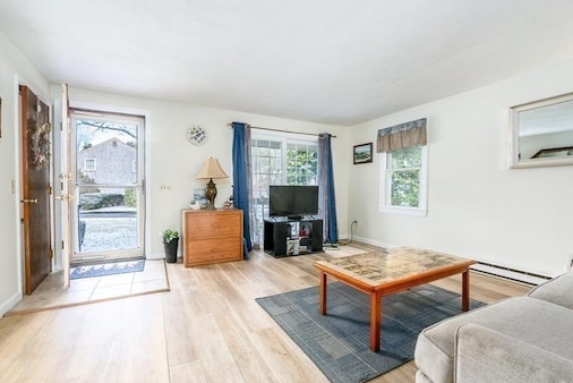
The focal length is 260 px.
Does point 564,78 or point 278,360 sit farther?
point 564,78

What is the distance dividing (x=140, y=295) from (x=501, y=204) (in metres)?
4.09

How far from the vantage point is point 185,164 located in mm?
3976

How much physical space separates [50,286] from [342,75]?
3.86 meters

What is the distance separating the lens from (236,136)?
4.19m

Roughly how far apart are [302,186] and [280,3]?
292 centimetres

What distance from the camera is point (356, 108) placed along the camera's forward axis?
416cm

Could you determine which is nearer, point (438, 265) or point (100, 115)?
point (438, 265)

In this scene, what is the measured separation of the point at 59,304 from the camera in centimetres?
228

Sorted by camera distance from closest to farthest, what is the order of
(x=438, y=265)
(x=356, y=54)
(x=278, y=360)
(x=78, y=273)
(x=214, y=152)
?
(x=278, y=360) < (x=438, y=265) < (x=356, y=54) < (x=78, y=273) < (x=214, y=152)

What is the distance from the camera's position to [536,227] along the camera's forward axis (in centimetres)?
282

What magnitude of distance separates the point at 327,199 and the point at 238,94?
251 cm

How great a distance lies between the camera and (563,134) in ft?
8.73

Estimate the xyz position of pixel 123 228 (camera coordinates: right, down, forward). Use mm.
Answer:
(-2401, 548, 3814)

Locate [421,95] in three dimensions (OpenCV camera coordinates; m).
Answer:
(1.84, -1.30, 3.61)

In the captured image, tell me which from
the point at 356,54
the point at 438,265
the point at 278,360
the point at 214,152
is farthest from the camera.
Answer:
the point at 214,152

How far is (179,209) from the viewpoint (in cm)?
394

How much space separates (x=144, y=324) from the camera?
200 centimetres

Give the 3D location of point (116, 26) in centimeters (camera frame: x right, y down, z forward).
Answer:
(-134, -129, 208)

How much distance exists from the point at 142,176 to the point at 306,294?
2.93 meters

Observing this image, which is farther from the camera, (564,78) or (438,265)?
(564,78)

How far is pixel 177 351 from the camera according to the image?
1.67m

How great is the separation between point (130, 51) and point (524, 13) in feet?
10.5
